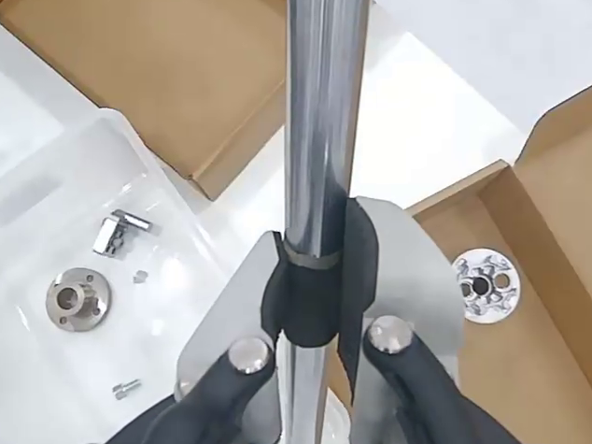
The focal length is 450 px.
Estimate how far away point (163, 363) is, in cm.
38.6
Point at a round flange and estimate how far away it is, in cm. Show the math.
Pixel: (78, 293)
Opposite edges: (78, 267), (78, 331)
Apparent size = 331 − 267 = 64 px
True size ≈ 5.5 cm
Depth = focal length × true size ÷ apparent size = 450 × 5.5 ÷ 64 = 38.7 cm
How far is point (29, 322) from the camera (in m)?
0.39
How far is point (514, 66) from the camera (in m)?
1.09
